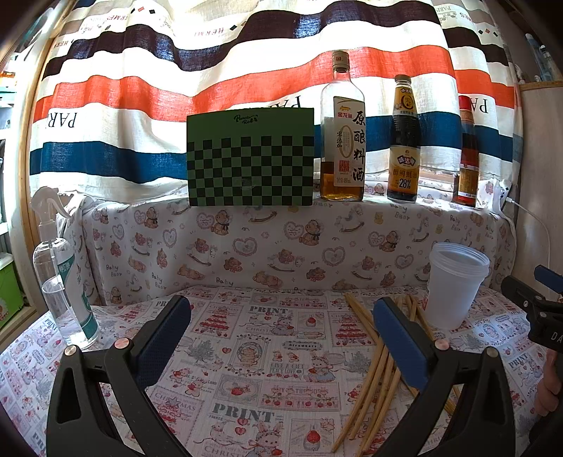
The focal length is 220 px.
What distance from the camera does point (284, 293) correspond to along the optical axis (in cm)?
34.1

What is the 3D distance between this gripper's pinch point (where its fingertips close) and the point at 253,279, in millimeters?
220

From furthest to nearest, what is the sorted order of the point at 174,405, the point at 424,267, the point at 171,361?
the point at 424,267, the point at 171,361, the point at 174,405

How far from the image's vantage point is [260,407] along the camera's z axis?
0.14m

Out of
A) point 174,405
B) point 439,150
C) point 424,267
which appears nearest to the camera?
point 174,405

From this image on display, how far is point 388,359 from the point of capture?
0.620 feet

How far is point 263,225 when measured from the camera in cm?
30.9

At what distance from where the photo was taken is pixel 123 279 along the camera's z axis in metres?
0.36

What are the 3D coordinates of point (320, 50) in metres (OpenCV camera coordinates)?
(0.072, -0.332, 0.279)

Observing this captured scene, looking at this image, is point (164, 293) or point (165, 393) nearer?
point (165, 393)

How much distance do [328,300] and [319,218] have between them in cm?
12.7

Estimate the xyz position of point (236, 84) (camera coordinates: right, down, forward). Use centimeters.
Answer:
(-7.5, -25.8, 30.1)

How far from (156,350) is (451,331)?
0.33 m

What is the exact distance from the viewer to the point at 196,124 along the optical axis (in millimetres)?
250

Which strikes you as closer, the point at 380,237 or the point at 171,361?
the point at 171,361

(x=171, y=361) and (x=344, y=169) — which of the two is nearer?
(x=171, y=361)

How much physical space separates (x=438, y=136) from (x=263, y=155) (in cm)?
30.2

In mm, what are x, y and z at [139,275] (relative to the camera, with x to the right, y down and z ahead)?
(-274, 79, 353)

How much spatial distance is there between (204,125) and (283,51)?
0.22m

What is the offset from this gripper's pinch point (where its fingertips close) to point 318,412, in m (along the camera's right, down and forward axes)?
(0.033, 0.119, 0.007)

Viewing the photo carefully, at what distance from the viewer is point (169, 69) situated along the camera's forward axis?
281 mm

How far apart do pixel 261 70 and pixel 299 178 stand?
0.22 m

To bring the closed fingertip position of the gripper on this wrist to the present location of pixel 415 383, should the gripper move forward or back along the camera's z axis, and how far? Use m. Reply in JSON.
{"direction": "back", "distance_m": 0.076}

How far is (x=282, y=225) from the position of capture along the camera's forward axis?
308mm

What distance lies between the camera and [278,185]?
0.905 ft

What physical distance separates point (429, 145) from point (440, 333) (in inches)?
12.11

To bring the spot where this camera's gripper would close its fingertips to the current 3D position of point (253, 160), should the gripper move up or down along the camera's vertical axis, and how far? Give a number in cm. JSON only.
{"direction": "up", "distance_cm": 13.1}
